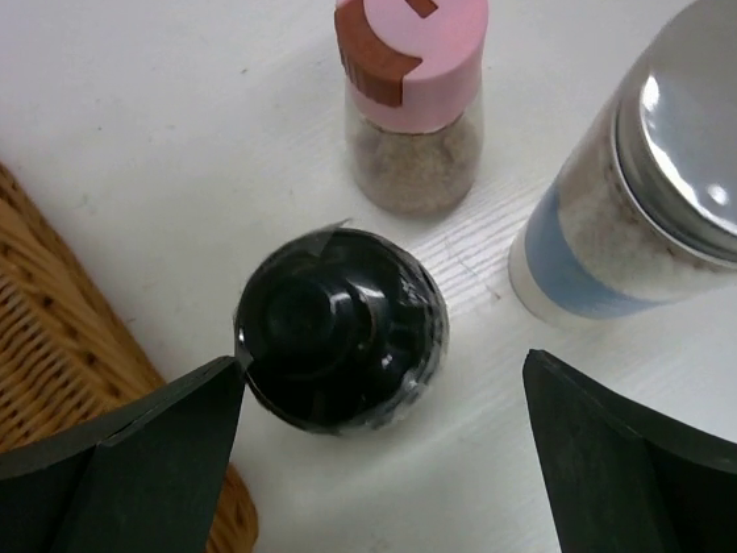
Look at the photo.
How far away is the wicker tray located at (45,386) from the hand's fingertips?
I'd put it at 190 mm.
